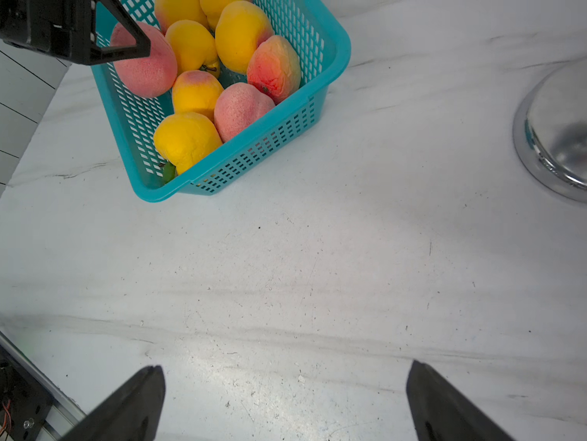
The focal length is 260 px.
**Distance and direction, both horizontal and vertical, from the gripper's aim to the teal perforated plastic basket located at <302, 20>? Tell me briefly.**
Shift 1.8 centimeters to the right and 15.6 centimeters up.

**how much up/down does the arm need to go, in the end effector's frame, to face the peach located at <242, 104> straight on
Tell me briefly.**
Around 7.7 centimeters up, I think.

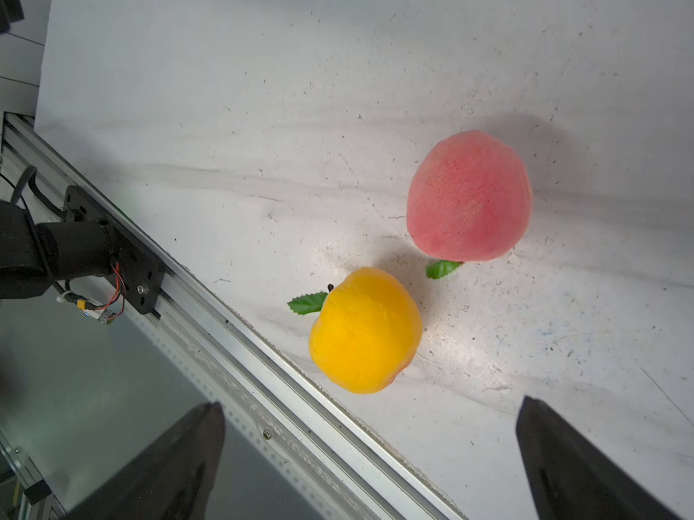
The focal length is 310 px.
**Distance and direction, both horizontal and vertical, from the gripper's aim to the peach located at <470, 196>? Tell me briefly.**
Shift 5.1 centimeters to the right and 3.7 centimeters up.

